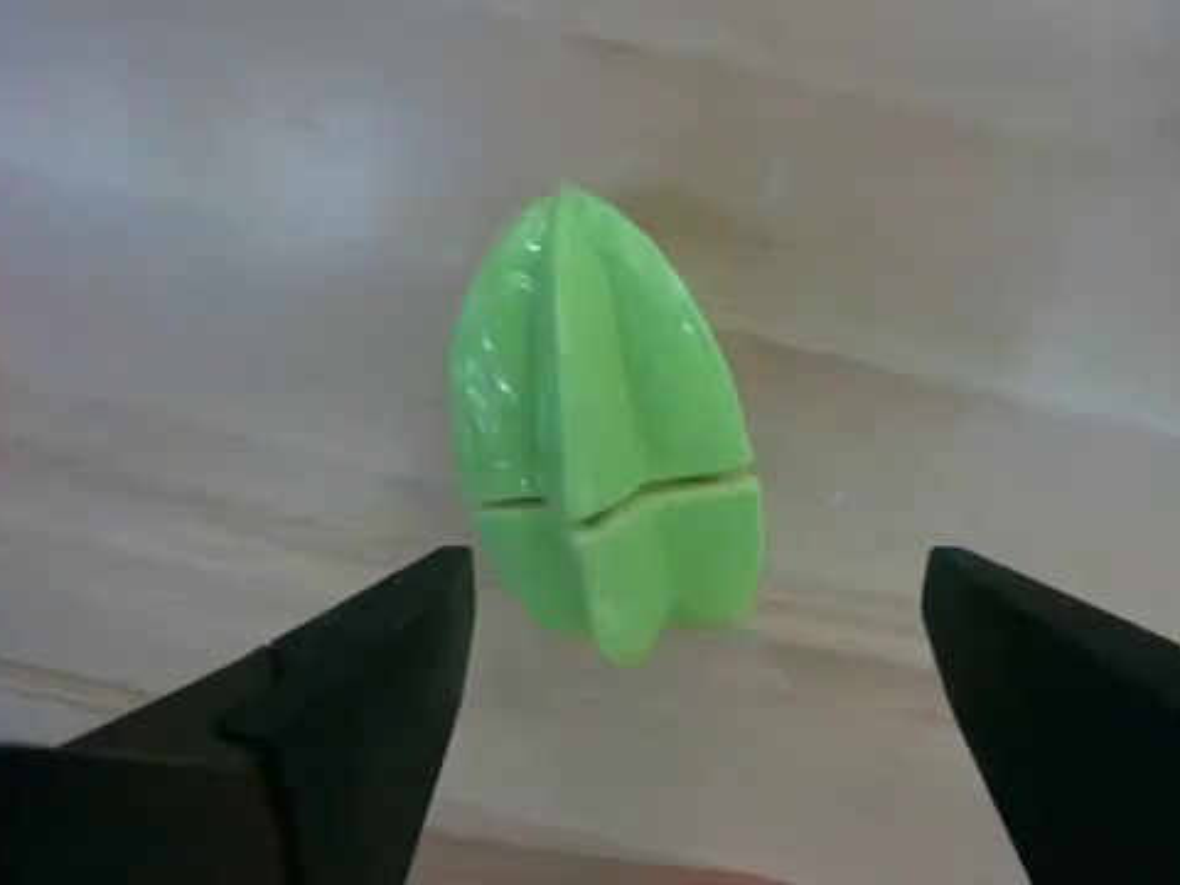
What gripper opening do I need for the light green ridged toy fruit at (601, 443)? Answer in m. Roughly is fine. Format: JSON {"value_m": 0.05}
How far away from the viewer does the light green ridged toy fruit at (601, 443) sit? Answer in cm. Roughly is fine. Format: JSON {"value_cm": 12}
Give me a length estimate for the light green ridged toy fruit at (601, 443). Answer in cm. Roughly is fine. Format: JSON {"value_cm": 7}
